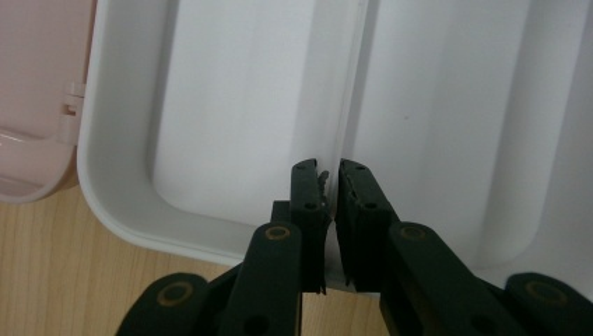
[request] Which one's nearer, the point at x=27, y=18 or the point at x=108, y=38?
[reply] the point at x=108, y=38
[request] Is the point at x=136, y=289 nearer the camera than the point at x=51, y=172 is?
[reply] no
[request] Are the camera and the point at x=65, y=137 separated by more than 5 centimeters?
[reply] yes
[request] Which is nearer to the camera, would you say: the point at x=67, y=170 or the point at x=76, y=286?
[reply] the point at x=67, y=170
